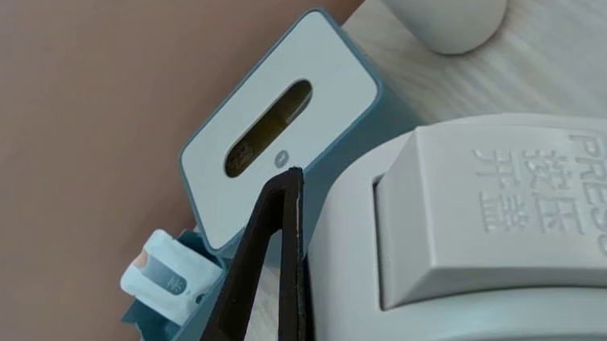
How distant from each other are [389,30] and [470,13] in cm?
10.8

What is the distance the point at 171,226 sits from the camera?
1.755 feet

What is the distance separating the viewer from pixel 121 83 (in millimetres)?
428

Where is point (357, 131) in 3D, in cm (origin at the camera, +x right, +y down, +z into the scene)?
(3.5, -2.5, 34.6)

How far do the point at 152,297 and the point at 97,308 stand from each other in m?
0.11

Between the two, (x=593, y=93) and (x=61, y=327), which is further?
(x=61, y=327)

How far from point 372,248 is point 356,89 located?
27.8cm

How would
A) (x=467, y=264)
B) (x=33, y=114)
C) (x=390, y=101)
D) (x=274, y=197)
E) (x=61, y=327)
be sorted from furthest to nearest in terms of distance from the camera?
(x=61, y=327)
(x=33, y=114)
(x=390, y=101)
(x=274, y=197)
(x=467, y=264)

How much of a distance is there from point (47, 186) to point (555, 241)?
1.463 ft

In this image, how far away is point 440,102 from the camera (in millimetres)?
420

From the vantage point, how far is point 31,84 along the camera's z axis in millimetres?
389

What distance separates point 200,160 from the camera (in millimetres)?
426

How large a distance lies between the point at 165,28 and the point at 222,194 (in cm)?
14.2

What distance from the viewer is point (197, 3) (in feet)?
1.40

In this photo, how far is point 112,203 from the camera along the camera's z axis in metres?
0.48

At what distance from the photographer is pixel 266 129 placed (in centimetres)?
39.5

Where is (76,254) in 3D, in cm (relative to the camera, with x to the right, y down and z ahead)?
(-21.6, 8.0, 48.8)

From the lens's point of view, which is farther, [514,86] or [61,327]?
[61,327]

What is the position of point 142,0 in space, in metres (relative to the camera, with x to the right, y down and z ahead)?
(-0.121, -0.127, 0.402)

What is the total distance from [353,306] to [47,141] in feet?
1.32

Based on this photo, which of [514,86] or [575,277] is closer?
[575,277]

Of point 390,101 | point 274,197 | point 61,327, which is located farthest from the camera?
point 61,327

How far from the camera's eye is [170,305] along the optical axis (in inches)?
18.47
